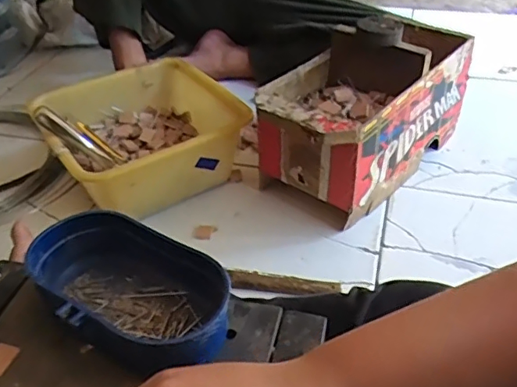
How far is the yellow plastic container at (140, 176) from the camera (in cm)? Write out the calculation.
Edges: (69, 173), (240, 99)
True size ~ 28.9 cm
Size in the image = sqrt((240 - 69)**2 + (173 - 99)**2) = 186 px
Focal length ~ 550 px
Depth = focal length * true size / size in the image = 550 * 28.9 / 186 = 85.5 cm
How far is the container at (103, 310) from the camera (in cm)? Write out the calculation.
Edges: (31, 244), (225, 339)
True size ~ 15.4 cm
Size in the image = sqrt((225 - 31)**2 + (339 - 244)**2) = 216 px
Depth = focal length * true size / size in the image = 550 * 15.4 / 216 = 39.2 cm
